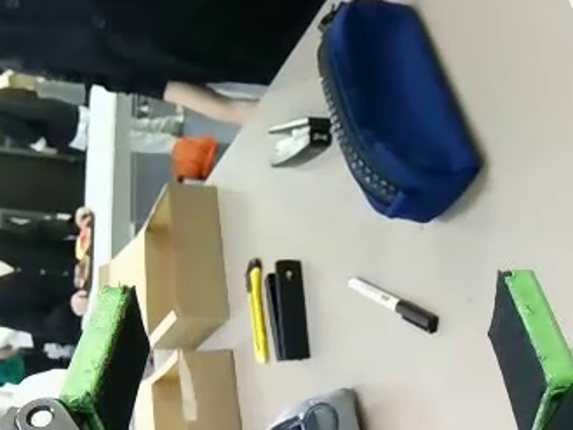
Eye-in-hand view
**How wide does the navy blue zip pouch measure, in millimeters?**
106

**Which object lies further away from the lens, the navy blue zip pouch or the stapler near 303,138?**
stapler

